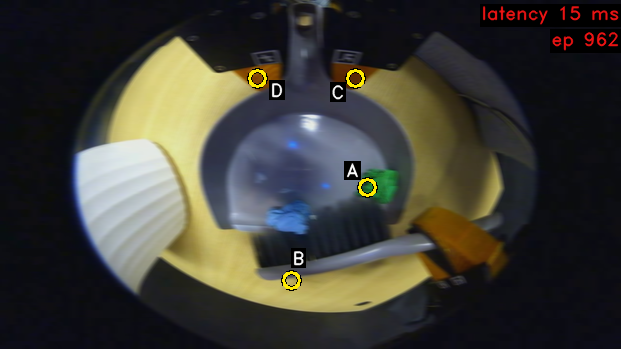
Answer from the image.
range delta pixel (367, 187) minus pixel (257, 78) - 78 mm
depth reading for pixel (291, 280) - 260 mm
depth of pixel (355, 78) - 92 mm
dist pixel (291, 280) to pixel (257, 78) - 391 mm
